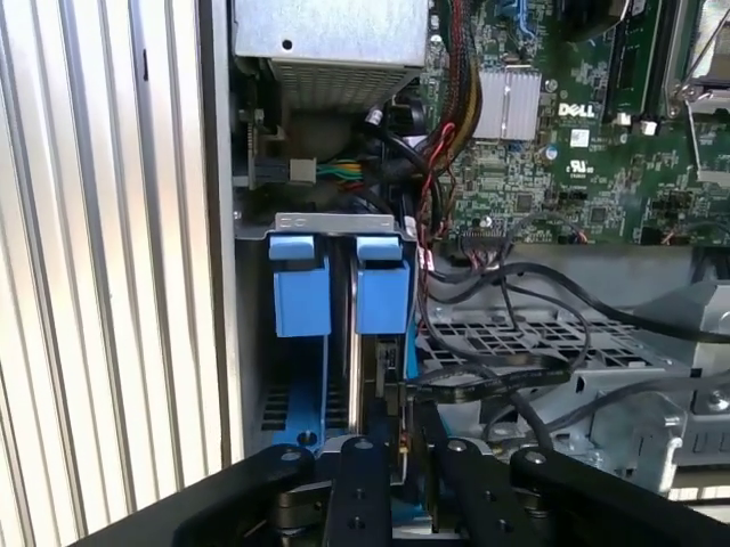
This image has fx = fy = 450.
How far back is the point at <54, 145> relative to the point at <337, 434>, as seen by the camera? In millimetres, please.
about 65 millimetres

